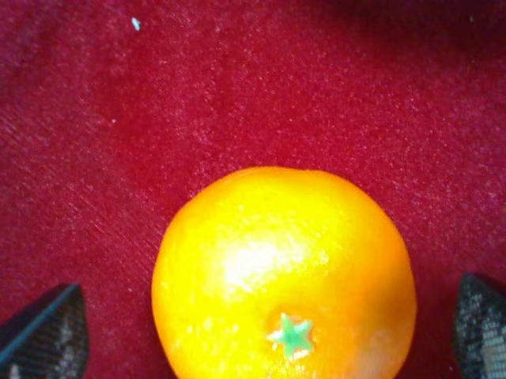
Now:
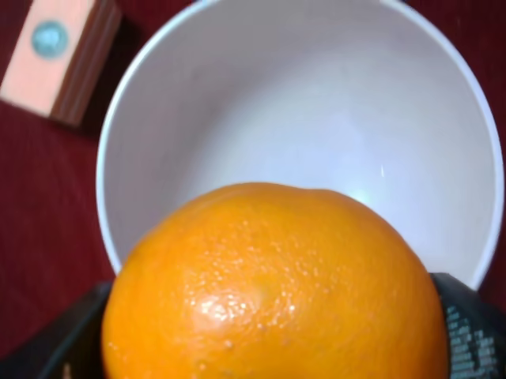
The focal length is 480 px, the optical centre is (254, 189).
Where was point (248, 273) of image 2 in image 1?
moved
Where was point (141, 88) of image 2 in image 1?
out of view
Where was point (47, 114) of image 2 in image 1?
out of view
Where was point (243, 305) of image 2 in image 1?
moved
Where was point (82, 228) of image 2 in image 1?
out of view
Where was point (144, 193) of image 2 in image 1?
out of view
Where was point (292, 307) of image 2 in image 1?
moved
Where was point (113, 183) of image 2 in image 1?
out of view
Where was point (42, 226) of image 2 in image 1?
out of view
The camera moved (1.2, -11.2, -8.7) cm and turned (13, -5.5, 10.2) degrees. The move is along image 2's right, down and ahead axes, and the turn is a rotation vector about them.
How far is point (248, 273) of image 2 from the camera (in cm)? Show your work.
In image 1: it moved, so can't triangulate
Estimated depth ≈ 7.9 cm
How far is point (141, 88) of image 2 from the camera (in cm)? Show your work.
In image 1: out of view, so can't triangulate
Estimated depth ≈ 18.8 cm
